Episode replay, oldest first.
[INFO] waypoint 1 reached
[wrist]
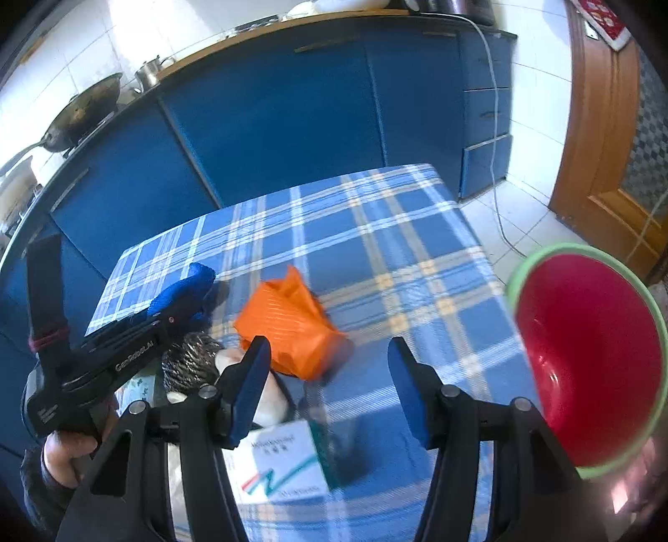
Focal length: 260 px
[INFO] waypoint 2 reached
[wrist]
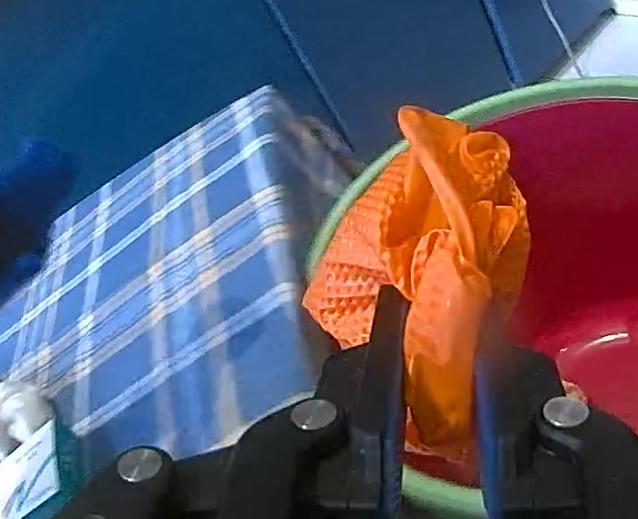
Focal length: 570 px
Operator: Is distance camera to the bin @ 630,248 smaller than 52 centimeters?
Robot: Yes
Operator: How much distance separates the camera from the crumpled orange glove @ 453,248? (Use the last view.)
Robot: Depth: 11.6 centimeters.
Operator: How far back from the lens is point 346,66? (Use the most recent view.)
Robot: It's about 89.7 centimeters away.
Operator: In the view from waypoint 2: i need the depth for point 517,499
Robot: Estimated at 6.8 centimeters.
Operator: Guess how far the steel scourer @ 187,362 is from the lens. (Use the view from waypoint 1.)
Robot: Looks like 15.9 centimeters.
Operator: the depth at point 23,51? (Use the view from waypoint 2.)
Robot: I'd estimate 64.5 centimeters.
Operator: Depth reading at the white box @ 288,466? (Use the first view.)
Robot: That's 11.6 centimeters.
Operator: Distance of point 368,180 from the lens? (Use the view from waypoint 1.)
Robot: About 29.8 centimeters.
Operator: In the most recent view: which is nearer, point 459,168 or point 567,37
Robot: Point 459,168 sits closer.
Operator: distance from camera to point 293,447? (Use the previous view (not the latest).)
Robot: About 12.3 centimeters from the camera.
